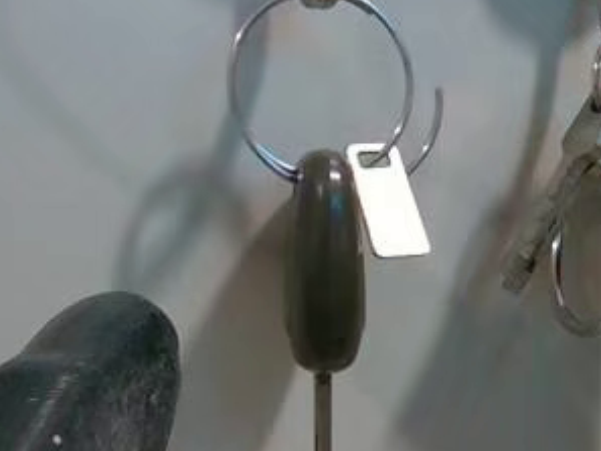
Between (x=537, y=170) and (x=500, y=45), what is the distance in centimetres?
2.4

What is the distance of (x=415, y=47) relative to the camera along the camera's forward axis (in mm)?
139

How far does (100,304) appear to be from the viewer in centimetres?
9.4

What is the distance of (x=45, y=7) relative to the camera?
0.390ft

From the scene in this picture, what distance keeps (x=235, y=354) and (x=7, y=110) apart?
5.0cm

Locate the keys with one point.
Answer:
(597, 203)

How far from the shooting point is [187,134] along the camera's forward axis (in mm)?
128

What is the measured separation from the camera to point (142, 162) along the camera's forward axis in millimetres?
126

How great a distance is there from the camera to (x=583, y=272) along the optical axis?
16.1cm

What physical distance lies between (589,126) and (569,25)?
1.9 cm

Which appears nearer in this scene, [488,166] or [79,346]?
[79,346]

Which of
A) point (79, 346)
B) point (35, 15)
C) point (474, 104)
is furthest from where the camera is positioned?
point (474, 104)

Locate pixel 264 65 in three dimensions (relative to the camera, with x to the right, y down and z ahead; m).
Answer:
(-0.005, -0.024, 0.130)

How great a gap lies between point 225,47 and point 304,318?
1.70 inches

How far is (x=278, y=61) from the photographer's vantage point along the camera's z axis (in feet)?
0.43

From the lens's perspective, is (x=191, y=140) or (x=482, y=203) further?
(x=482, y=203)

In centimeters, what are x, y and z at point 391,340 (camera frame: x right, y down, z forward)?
(1.7, 2.1, 14.7)

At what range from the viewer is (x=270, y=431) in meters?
0.14
